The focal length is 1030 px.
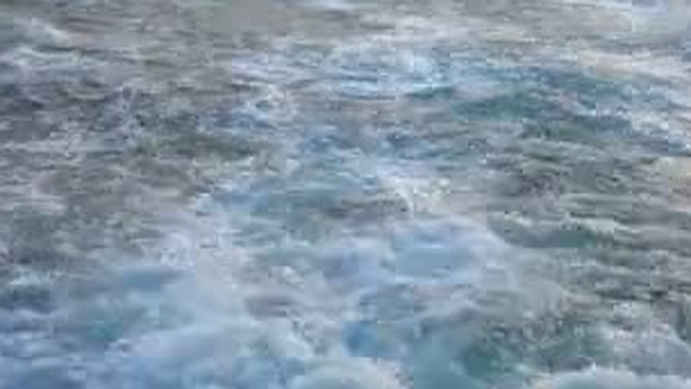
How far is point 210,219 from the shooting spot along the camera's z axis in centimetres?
846

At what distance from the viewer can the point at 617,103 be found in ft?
41.7

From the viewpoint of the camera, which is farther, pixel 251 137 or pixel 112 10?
pixel 112 10

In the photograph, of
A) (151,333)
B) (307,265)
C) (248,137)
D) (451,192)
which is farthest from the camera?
(248,137)

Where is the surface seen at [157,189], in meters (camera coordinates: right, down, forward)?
(-1.69, -0.04, 9.20)

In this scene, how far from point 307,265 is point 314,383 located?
5.95ft

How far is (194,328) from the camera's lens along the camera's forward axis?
258 inches

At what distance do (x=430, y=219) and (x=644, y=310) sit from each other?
81.7 inches

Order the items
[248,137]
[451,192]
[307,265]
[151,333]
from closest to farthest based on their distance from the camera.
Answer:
[151,333] < [307,265] < [451,192] < [248,137]

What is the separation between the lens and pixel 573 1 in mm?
21622

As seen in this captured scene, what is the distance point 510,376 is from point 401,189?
11.2 ft

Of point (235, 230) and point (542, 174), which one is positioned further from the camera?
point (542, 174)

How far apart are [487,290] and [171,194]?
10.4 feet

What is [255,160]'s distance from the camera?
1013 cm

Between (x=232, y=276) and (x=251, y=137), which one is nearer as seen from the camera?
(x=232, y=276)

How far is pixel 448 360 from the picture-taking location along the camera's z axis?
629cm

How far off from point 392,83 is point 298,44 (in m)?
3.33

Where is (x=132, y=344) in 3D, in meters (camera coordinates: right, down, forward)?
(-1.32, 0.94, 6.37)

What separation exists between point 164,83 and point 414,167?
4831 millimetres

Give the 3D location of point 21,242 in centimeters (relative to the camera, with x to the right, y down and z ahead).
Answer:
(-255, 38, 793)

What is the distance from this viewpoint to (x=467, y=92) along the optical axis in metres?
13.0

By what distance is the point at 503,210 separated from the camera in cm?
883

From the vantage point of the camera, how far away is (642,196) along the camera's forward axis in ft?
30.6
